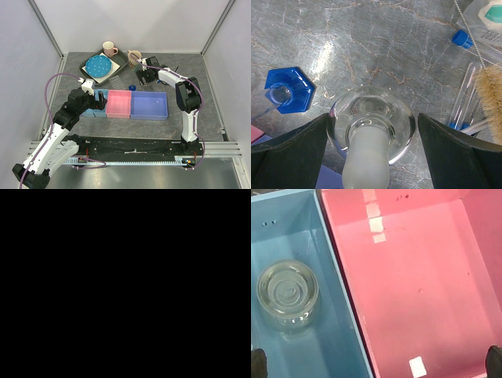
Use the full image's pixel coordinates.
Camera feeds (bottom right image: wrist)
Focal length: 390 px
Input: I need the actual distance from the light blue bin near x=326, y=367 to the surface at x=469, y=351, not the on-screen one. Report lengths in cm. A rough figure will do.
Output: Approximately 13 centimeters.
Input: The surface at x=279, y=198 or the small white tag near x=416, y=365: which one is nearer the camera?
Output: The closer one is the surface at x=279, y=198.
Input: Between the surface at x=380, y=310 and the pink bin near x=434, y=249, what's the distance? Report lengths in cm. A rough figure will do.
Output: The distance is about 8 centimeters.
Input: Any idea how far the small white tag near x=416, y=365 is from the surface at x=357, y=235? Report lengths in cm. A rough figure will do.
Output: Straight line: 13 centimeters.
Input: If I drew a straight line from the surface at x=320, y=273 to the surface at x=279, y=198, how long would it be? Report lengths in cm. A rough figure will do.
Output: That's roughly 8 centimeters.
Input: Estimate depth: the surface at x=380, y=310. Report lengths in cm. A rough figure will do.
Output: I'd estimate 34 centimeters.
